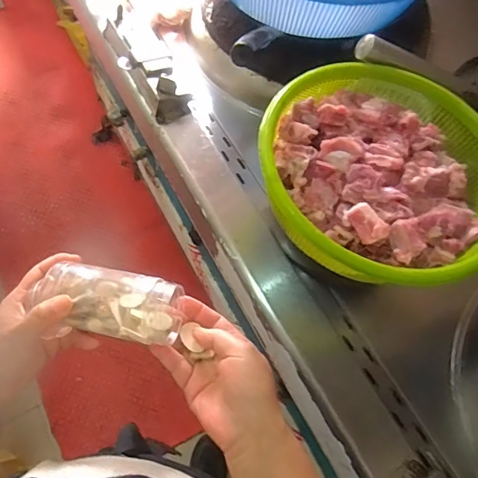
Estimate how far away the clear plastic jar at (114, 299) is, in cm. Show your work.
Edge pixels: (29, 290), (182, 323)
True span ≈ 13.4 cm
Span in the image = √((182 − 29)² + (323 − 290)²) = 157 px
Focal length ≈ 450 px
Depth = focal length × true span ÷ span in the image = 450 × 13.4 ÷ 157 = 38.4 cm
